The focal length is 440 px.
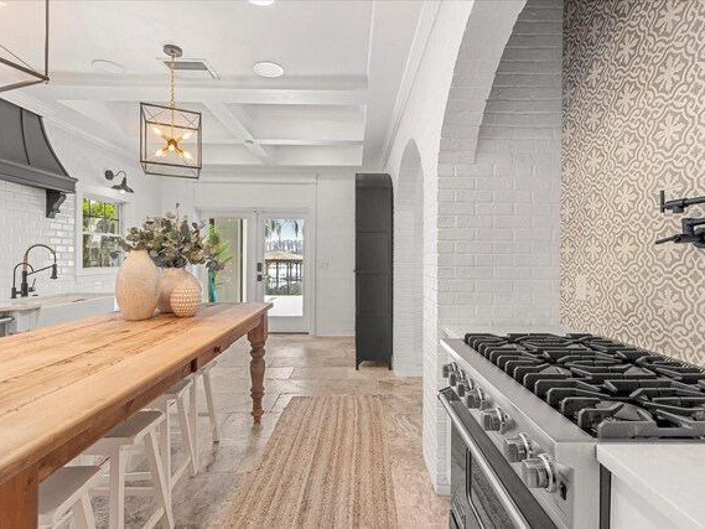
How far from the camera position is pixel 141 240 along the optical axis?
236 cm

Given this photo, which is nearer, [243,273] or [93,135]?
[93,135]

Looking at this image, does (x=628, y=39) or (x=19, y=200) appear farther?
(x=19, y=200)

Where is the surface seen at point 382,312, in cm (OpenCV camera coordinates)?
(34, 55, 499)

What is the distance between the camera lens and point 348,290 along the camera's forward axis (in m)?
7.14

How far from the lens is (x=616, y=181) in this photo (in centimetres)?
190

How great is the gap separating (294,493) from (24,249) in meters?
3.68

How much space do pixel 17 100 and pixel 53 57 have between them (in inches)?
35.2

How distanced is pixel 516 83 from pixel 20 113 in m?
4.34

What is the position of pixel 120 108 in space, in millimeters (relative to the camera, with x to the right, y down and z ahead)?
(-2742, -1851, 5267)

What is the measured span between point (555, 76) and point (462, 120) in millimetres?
617

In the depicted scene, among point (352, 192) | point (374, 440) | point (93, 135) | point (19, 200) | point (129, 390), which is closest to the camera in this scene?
point (129, 390)

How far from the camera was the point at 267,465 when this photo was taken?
2.64 m

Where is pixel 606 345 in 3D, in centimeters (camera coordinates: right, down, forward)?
(96, 30, 164)

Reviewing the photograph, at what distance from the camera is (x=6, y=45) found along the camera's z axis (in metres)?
3.35

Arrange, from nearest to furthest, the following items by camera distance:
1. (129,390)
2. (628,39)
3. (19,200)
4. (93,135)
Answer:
(129,390)
(628,39)
(19,200)
(93,135)

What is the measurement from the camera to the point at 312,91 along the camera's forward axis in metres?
3.85

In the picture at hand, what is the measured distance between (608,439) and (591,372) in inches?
17.7

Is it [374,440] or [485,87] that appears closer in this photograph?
[485,87]

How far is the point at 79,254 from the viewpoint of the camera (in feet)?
16.7

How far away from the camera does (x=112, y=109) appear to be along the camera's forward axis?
16.8 ft

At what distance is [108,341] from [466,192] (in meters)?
1.83

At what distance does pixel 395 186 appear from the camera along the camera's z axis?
4729 mm
